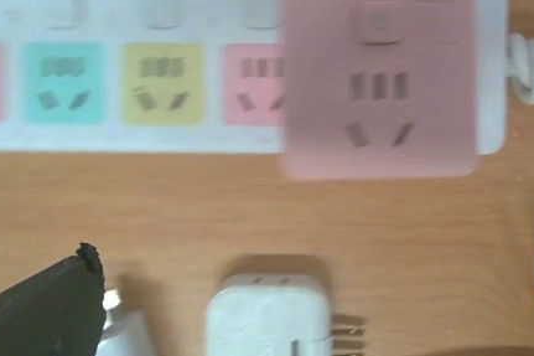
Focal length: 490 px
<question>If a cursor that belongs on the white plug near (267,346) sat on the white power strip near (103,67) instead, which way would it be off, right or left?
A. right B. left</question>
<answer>B</answer>
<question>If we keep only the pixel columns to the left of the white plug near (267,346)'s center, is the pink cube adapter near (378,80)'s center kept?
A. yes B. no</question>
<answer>B</answer>
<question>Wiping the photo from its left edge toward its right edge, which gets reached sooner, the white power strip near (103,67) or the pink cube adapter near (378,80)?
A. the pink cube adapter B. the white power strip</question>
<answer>B</answer>
